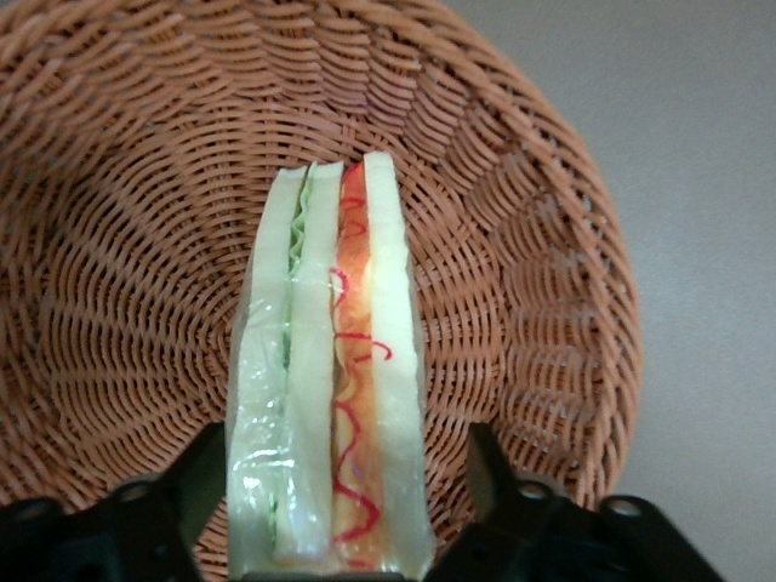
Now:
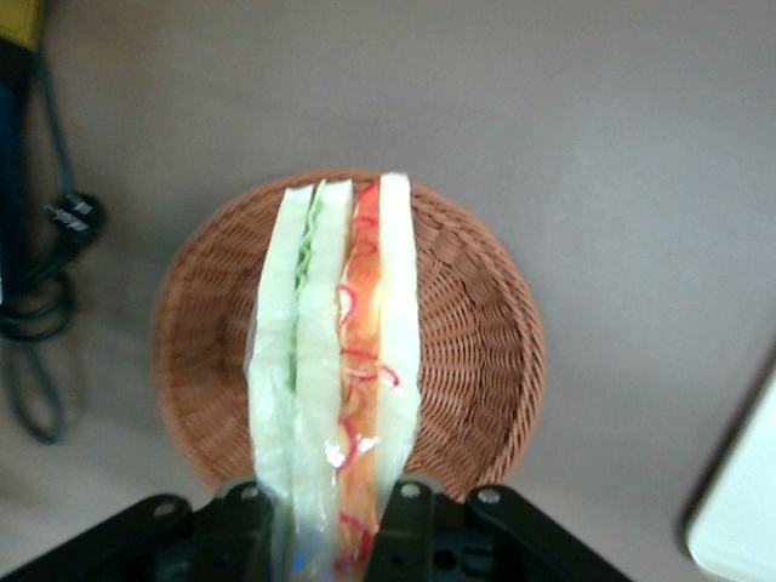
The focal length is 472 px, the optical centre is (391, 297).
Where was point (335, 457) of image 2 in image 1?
moved
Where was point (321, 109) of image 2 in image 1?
out of view
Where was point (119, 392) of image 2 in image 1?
out of view
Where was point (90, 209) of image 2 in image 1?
out of view
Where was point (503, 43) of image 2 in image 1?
out of view
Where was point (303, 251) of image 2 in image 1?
moved
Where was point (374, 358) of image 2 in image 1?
moved
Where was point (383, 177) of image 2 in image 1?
moved
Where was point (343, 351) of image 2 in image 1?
moved
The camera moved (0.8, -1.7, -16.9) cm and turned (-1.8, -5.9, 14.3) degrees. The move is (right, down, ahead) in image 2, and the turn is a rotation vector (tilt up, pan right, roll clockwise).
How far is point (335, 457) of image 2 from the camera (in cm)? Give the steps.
Same point in image 1: it moved, so can't triangulate
Depth by eye ≈ 11.5 cm
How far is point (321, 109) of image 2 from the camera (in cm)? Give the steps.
Same point in image 1: out of view, so can't triangulate
Depth by eye ≈ 36.7 cm
